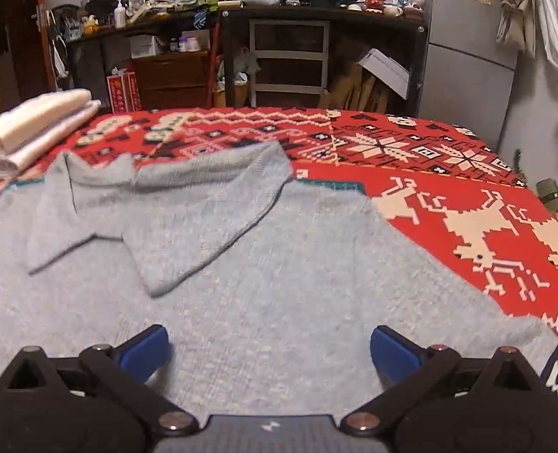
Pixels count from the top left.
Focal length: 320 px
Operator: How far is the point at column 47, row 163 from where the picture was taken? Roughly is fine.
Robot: around 0.37m
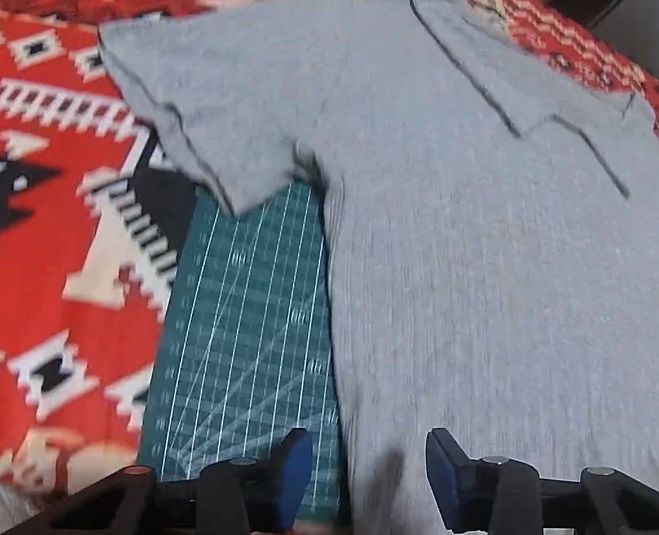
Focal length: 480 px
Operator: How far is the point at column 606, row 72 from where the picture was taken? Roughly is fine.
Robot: around 0.47m
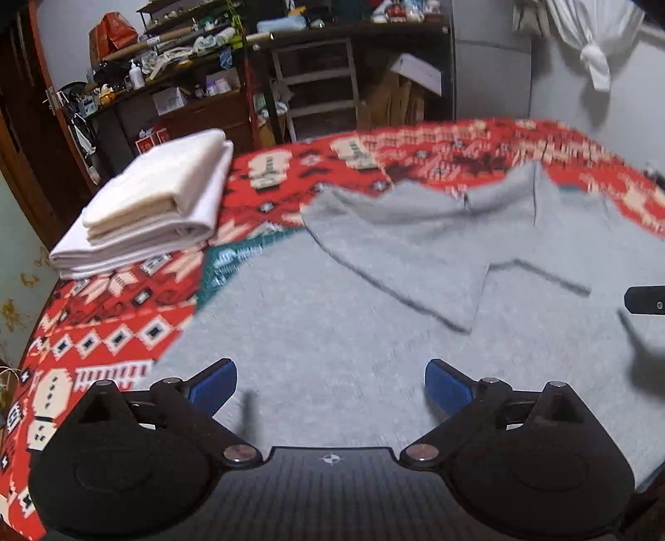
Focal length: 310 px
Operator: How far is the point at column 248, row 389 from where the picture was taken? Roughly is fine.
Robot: around 0.18m
